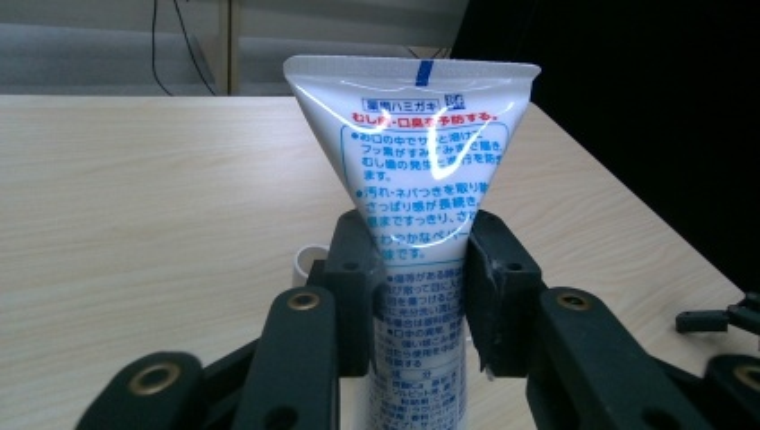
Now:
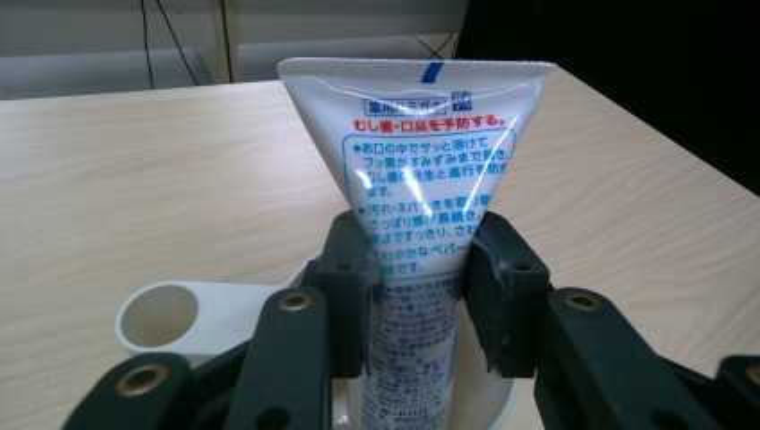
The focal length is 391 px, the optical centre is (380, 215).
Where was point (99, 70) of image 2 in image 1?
[102, 46]
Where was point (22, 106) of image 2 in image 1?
[114, 102]
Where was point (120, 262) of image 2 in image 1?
[212, 234]
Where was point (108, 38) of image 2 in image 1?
[116, 17]
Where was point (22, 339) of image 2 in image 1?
[157, 281]
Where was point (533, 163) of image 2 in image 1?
[508, 185]
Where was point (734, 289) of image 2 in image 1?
[638, 289]
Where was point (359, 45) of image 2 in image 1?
[354, 49]
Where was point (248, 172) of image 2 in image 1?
[295, 173]
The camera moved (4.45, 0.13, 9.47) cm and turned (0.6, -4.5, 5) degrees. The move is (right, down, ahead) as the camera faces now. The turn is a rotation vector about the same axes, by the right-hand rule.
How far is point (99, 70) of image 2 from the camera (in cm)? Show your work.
Same point in image 1: (102, 46)
Lens distortion: small
Without the rotation = (102, 46) rotated by (-0.6, 4.5, -5) degrees = (134, 81)
Parallax in x = 134 - 99 = 35 px
Pixels from centre = 134 - 380 = -246 px
Depth = (focal length · move right - pixels from centre · move ahead) / parallax = (391 · 4.45 - (-246) · 9.47) / 35 = (1739.95 - (-2329.62)) / 35 = 4069.57 / 35 = 116.3 cm
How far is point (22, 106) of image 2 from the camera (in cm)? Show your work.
Same point in image 1: (114, 102)
Lens distortion: small
Without the rotation = (114, 102) rotated by (-0.6, 4.5, -5) degrees = (149, 133)
Parallax in x = 149 - 22 = 127 px
Pixels from centre = 149 - 380 = -231 px
Depth = (focal length · move right - pixels from centre · move ahead) / parallax = (391 · 4.45 - (-231) · 9.47) / 127 = (1739.95 - (-2187.57)) / 127 = 3927.52 / 127 = 30.9 cm
